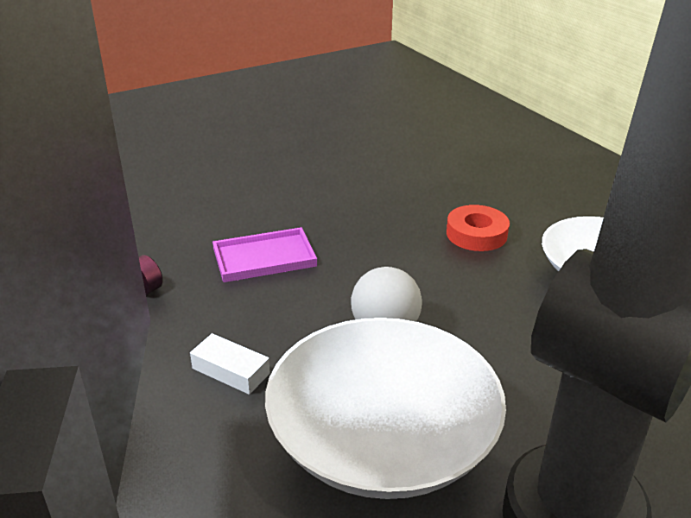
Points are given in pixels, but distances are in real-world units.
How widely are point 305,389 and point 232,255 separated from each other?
0.25 metres

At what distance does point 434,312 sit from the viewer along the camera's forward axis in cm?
74.0

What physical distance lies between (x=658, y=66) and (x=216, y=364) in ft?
1.43

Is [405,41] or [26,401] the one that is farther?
[405,41]

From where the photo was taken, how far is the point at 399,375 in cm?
64.4

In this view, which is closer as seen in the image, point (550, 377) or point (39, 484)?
point (39, 484)

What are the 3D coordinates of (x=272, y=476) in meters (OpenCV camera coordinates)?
(-0.056, 0.168, 0.573)

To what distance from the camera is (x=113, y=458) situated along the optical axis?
42.0 centimetres

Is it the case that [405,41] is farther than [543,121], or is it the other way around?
[405,41]

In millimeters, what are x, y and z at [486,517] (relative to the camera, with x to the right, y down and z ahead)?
(103, 189, 543)

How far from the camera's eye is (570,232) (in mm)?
826

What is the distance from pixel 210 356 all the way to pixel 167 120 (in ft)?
1.88

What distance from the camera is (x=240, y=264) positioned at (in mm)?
804

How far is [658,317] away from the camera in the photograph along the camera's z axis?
1.300 ft

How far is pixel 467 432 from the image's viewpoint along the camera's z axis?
23.03 inches

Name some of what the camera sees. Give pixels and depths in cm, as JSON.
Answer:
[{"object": "bowl", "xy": [385, 407], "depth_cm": 62.9}, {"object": "ball", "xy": [386, 295], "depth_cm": 66.8}, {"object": "block", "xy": [230, 363], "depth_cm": 65.0}]

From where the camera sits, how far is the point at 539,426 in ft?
2.02

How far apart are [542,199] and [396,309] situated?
1.148ft
